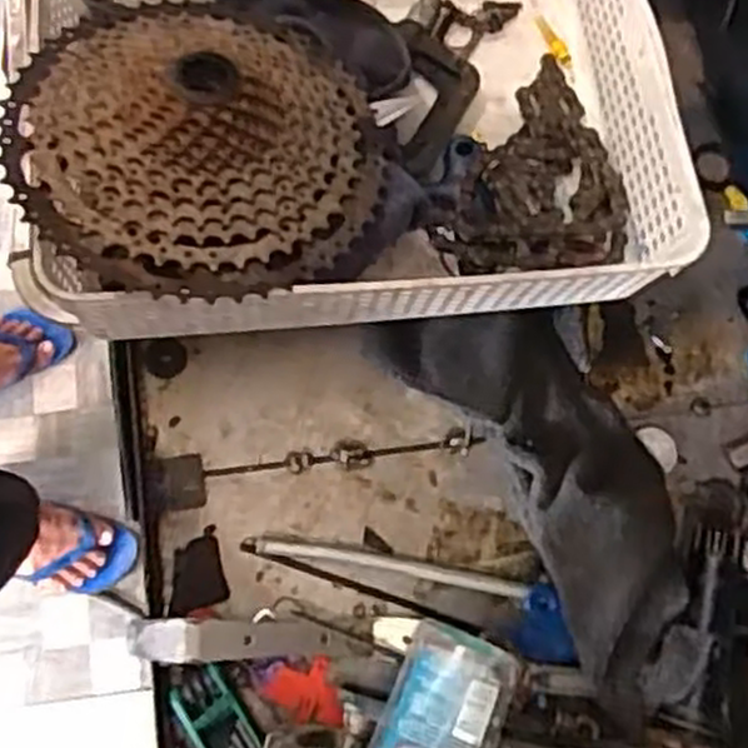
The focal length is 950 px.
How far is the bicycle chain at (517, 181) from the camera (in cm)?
53.9
